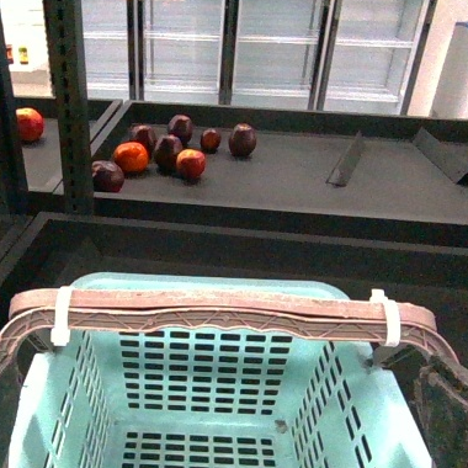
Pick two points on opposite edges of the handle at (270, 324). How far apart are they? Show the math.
Physical size ~ 25.4 cm
Endpoints: (10, 317), (436, 330)
Size in the image = sqrt((436 - 10)**2 + (330 - 317)**2) = 426 px
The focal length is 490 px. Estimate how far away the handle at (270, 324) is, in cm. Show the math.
Depth = focal length * physical size / size in the image = 490 * 25.4 / 426 = 29.2 cm
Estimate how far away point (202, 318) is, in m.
0.293
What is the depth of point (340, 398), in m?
0.454
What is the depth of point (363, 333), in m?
0.285
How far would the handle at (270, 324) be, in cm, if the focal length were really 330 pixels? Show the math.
Depth = focal length * physical size / size in the image = 330 * 25.4 / 426 = 19.7 cm
